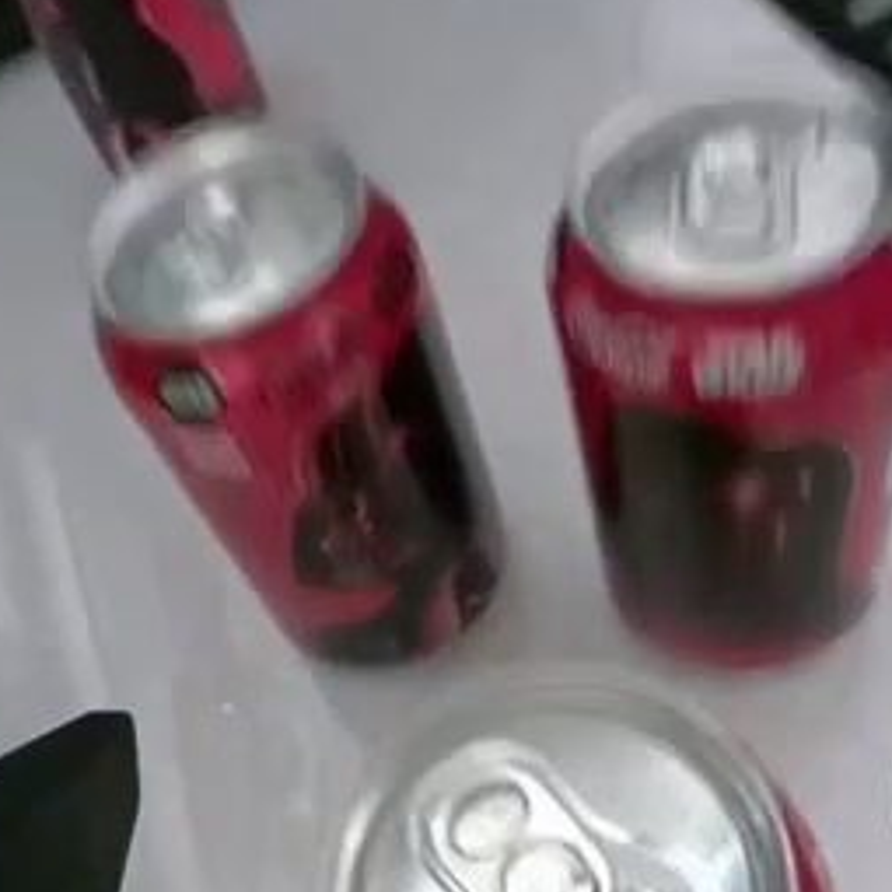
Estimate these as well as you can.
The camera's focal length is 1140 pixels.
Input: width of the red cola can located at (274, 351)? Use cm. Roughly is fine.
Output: That'd be about 6 cm.
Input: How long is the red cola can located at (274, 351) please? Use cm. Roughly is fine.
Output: About 12 cm, I think.
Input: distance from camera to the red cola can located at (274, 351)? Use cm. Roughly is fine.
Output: 19 cm or so.
